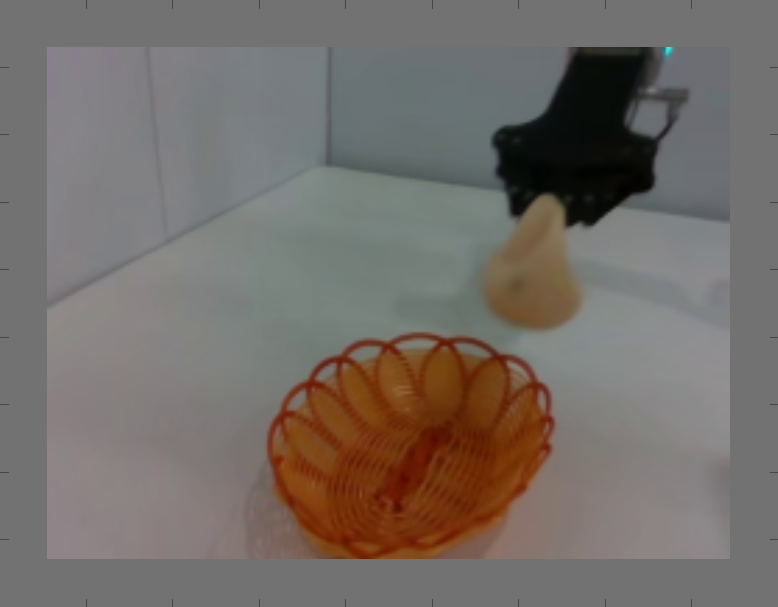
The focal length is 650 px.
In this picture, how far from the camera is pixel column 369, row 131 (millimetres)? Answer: Along the camera's viewing axis, pixel column 369, row 131 is 932 mm out.
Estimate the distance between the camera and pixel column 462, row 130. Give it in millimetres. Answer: The distance between the lens and pixel column 462, row 130 is 891 mm.
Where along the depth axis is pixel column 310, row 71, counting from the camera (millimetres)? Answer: Along the camera's viewing axis, pixel column 310, row 71 is 855 mm out.
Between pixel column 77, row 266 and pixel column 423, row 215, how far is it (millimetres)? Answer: The distance of pixel column 423, row 215 from pixel column 77, row 266 is about 397 mm.
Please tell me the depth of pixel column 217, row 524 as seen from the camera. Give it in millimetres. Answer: Looking through the camera, pixel column 217, row 524 is about 329 mm away.
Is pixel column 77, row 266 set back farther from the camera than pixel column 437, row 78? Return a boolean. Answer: False
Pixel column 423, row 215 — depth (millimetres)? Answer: The estimated depth of pixel column 423, row 215 from the camera is 789 mm.
